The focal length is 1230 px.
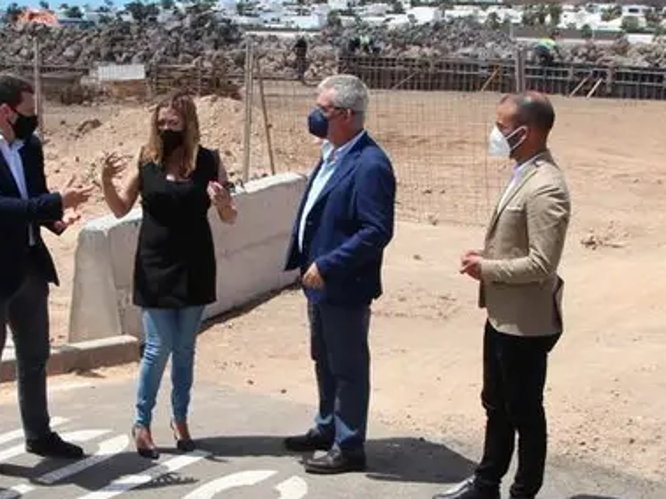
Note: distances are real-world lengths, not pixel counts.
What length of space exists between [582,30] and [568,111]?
159 feet

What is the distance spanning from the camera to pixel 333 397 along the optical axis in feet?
21.4

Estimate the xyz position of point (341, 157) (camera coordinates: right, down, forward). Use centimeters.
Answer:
(4, -45, 605)

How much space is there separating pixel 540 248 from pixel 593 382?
345cm

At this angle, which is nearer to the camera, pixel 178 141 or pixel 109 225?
pixel 178 141

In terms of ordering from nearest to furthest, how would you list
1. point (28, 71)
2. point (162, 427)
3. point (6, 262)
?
point (6, 262) < point (162, 427) < point (28, 71)

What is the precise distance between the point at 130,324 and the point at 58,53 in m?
64.4

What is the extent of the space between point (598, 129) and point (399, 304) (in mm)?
18282

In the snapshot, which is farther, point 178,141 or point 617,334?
point 617,334

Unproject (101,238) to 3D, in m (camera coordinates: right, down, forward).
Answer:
(-1.65, -0.08, 8.62)

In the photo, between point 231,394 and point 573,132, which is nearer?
point 231,394

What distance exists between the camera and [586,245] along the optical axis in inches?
561

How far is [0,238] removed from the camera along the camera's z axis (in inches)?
222

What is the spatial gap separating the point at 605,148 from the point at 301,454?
61.6 feet

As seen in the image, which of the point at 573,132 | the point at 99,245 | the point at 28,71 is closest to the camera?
the point at 99,245

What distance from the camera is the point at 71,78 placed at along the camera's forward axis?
37.4 metres

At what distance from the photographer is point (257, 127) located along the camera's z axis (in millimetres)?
21508

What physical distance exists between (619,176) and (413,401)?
13.1 metres

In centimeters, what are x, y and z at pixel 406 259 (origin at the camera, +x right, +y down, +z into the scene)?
(76, 10, 1277)

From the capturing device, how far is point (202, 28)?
70478 mm

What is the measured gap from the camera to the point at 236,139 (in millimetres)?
20429

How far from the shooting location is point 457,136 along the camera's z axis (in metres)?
24.0

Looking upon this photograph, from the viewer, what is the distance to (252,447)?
664 cm
